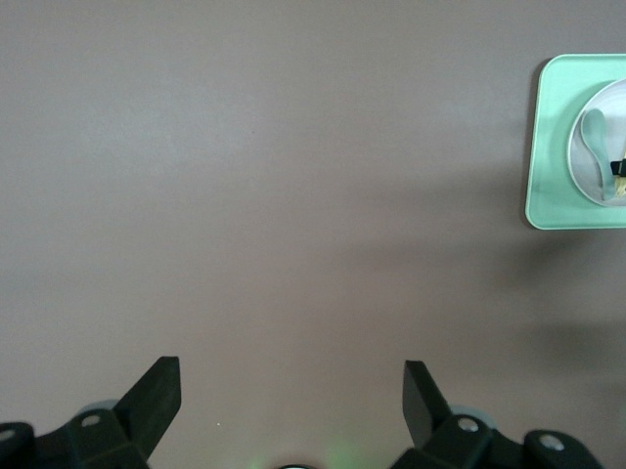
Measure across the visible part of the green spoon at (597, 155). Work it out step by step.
Physical span ≈ 14.6 cm
Edges: (590, 110), (604, 200)
Span in the image = √((604 - 590)² + (200 - 110)²) = 91 px
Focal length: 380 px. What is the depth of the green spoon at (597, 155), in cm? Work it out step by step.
Depth = focal length × physical span / span in the image = 380 × 14.6 / 91 = 61.0 cm
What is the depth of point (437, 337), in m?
0.66
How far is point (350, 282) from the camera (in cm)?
63.1
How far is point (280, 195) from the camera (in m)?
0.60
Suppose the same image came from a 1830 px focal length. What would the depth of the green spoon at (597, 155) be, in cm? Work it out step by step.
Depth = focal length × physical span / span in the image = 1830 × 14.6 / 91 = 293.6 cm
